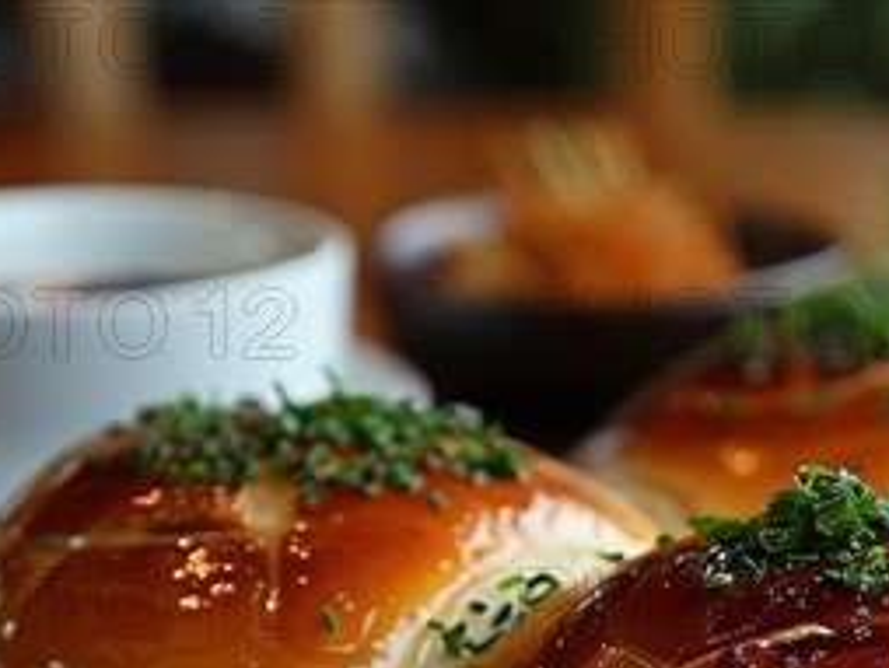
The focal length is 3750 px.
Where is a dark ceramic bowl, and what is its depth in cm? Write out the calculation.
Position in the image: (561, 330)
Endpoints: (393, 330), (845, 271)
Size in pixels = √((845 − 393)² + (330 − 271)²) = 456 px
Physical size ≈ 9.0 cm
Distance from the camera = focal length × physical size ÷ size in pixels = 3750 × 9.0 ÷ 456 = 74.0 cm
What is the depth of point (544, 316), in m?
0.73
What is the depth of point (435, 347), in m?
0.75
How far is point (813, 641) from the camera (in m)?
0.50
